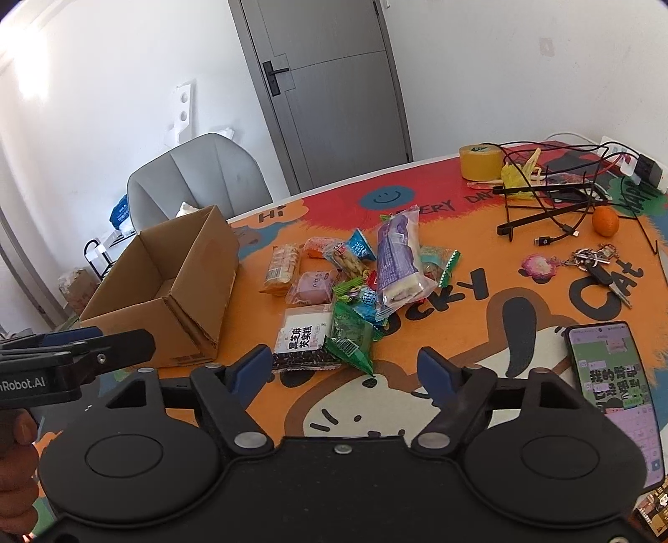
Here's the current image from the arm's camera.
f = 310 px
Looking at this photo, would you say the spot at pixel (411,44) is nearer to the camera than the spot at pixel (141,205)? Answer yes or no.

no

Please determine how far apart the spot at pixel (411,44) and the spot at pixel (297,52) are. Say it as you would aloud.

six hundred eighty-eight millimetres

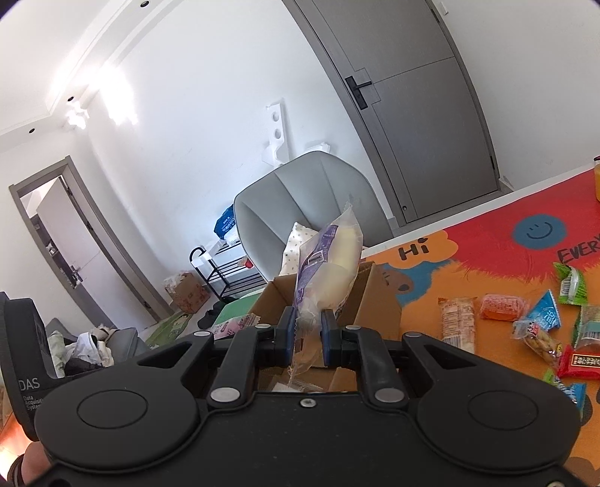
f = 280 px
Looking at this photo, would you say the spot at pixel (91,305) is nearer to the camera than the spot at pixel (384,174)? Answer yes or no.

no

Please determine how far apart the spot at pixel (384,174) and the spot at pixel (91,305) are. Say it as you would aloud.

three thousand three hundred ninety-one millimetres

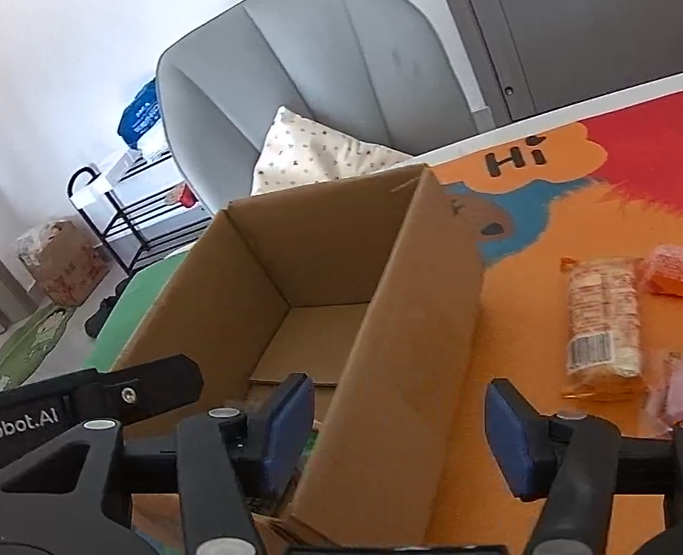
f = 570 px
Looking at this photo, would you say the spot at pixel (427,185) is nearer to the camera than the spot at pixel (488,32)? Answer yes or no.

yes

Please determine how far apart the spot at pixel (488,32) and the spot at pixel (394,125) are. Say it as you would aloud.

one thousand fifty-two millimetres

